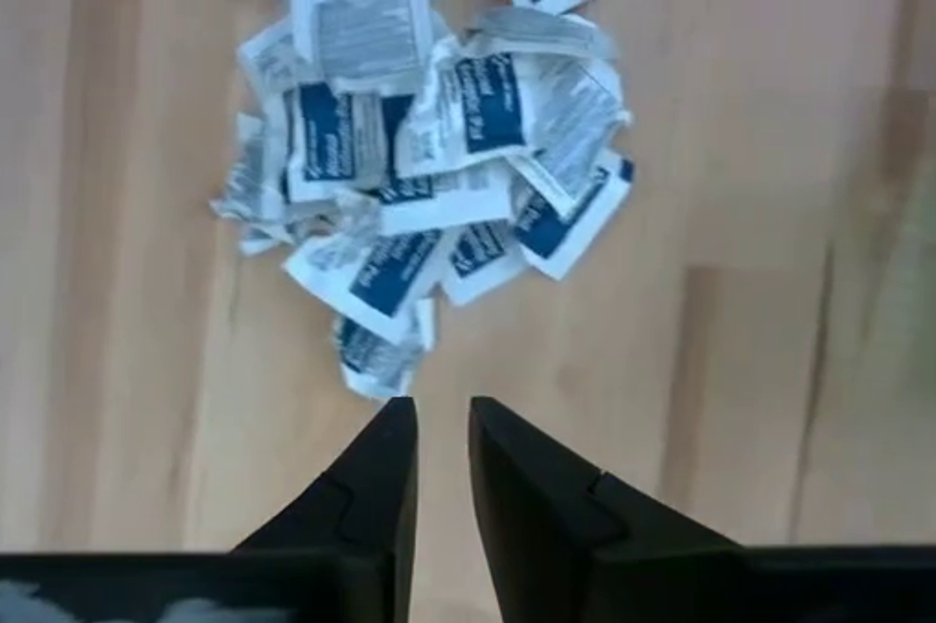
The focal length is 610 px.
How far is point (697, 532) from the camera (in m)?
0.065
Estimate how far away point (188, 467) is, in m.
0.246
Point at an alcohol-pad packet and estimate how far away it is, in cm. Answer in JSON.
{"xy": [387, 274], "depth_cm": 21.5}
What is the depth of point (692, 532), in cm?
6.5
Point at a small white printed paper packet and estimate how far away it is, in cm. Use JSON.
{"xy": [488, 263], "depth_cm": 21.7}
